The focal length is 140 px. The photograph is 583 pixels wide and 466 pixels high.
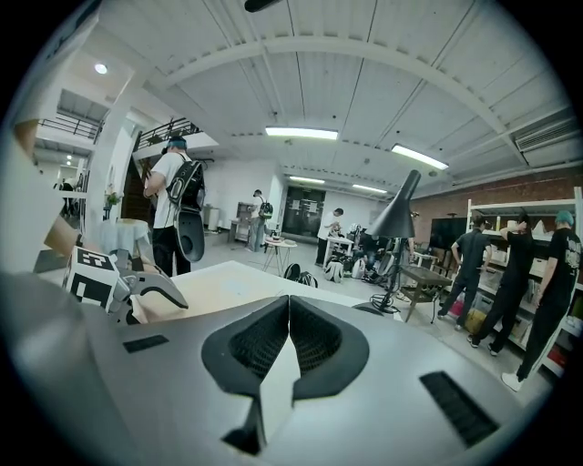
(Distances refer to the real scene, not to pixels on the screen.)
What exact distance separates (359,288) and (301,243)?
289.5 centimetres

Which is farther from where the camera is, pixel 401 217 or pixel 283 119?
pixel 283 119

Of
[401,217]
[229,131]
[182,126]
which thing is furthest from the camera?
[182,126]

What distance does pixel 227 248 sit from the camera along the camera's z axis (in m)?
3.702

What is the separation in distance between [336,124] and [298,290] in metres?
2.916

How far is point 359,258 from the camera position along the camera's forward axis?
314.7 cm

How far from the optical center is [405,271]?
156.7cm

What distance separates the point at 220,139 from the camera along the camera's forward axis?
2.944 m

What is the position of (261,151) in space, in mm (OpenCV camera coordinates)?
(-910, -2423, 3834)

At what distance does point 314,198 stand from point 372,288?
11.574ft

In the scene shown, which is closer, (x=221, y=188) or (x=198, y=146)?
(x=198, y=146)

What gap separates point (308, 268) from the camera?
3250 mm

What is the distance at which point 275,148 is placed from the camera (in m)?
3.571

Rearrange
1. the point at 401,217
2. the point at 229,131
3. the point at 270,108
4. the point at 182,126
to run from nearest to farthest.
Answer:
1. the point at 401,217
2. the point at 270,108
3. the point at 229,131
4. the point at 182,126

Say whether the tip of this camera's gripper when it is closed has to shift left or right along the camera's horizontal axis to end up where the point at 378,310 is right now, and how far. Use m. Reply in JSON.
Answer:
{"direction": "right", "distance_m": 0.330}

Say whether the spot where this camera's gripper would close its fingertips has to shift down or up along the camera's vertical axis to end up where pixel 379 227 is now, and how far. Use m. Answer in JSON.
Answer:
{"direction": "up", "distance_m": 0.060}

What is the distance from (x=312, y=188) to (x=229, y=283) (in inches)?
195.06

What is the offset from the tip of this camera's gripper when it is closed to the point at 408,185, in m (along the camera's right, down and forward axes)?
(0.409, -0.209, 0.271)

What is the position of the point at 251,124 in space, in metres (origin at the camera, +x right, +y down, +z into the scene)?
(-0.876, -2.346, 2.531)

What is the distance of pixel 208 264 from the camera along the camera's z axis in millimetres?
2533

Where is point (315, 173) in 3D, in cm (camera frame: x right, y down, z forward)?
(87.7, -209.3, 478.2)

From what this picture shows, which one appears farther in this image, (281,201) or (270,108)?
(281,201)

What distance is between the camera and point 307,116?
6.907 feet

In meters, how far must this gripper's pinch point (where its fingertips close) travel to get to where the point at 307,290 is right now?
0.543

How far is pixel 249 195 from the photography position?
14.411 ft

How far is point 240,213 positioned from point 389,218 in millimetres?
4588

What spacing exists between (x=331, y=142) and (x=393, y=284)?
3.342 m
